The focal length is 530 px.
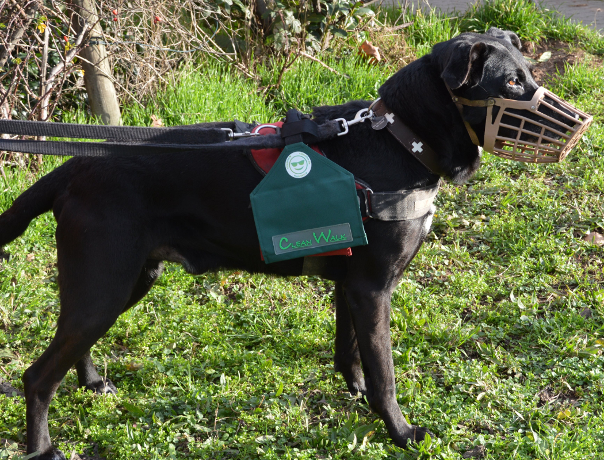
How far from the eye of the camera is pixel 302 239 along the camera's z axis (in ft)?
7.07

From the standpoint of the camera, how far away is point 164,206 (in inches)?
85.8

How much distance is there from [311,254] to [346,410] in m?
0.93

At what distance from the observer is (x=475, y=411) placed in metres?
2.45

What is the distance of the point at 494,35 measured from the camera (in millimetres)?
2371

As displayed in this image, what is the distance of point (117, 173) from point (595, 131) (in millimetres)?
4169

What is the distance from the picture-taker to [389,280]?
2.22 meters

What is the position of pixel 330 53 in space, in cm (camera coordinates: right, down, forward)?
(30, -186, 554)

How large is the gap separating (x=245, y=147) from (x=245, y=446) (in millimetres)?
1343

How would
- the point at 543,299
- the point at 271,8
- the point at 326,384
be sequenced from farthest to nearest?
1. the point at 271,8
2. the point at 543,299
3. the point at 326,384

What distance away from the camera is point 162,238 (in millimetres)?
2223

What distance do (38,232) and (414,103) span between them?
2855mm

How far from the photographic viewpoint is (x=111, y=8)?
159 inches

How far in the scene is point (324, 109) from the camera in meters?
2.40

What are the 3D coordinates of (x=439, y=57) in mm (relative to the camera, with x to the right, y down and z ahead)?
(558, -698, 2131)

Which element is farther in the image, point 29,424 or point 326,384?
point 326,384

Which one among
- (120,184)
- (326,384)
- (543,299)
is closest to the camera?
(120,184)

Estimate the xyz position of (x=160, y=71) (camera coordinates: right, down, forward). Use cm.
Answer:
(-129, -144, 479)

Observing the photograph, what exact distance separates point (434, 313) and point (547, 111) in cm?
144

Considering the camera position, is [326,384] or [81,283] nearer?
[81,283]

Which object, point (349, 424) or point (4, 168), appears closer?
point (349, 424)

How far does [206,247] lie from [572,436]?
181 cm

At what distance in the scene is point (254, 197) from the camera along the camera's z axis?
6.89 ft
